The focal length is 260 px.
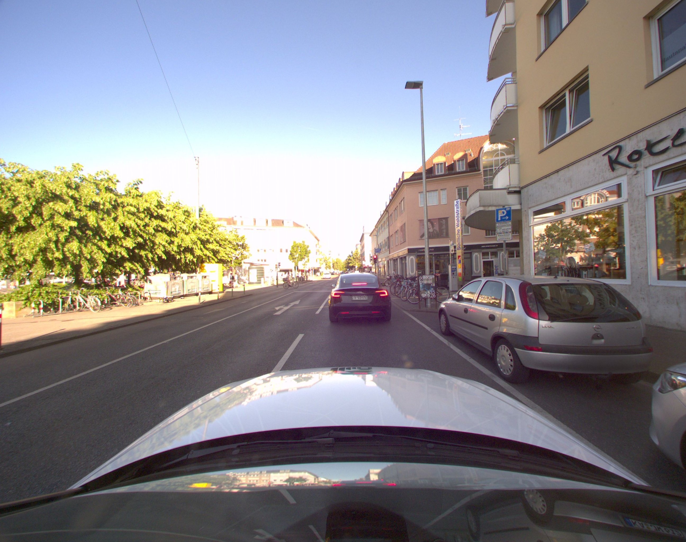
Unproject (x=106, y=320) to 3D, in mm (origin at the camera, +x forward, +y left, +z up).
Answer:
(9475, 8904, -1871)

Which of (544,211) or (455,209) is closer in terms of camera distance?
(544,211)

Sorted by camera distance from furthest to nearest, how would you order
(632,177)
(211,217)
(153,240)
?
(211,217), (153,240), (632,177)

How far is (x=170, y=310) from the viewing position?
39.1 feet

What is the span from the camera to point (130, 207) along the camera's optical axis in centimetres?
1373

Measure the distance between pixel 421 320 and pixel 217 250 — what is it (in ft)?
64.9

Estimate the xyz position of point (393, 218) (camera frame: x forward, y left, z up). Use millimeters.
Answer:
(37163, -6575, 7314)

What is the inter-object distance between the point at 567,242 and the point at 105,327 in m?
16.2

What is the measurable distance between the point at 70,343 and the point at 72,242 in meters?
7.70

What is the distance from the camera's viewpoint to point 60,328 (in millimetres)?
8232

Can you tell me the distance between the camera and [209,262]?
21657mm

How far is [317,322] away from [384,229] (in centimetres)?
3988

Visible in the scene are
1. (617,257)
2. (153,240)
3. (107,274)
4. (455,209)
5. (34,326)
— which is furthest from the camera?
(455,209)

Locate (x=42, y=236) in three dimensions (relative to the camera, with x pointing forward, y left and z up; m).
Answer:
(10.28, 12.24, 1.29)

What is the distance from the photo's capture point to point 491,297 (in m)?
4.06

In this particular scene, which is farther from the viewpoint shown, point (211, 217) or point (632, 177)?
point (211, 217)

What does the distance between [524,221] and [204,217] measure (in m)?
21.4

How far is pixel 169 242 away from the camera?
657 inches

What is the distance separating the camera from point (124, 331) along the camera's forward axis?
7.71 metres

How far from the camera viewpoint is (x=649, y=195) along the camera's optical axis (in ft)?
18.7

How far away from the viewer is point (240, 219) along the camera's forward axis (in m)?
79.8

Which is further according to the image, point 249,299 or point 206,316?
point 249,299

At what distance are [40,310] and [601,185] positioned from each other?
2034 cm
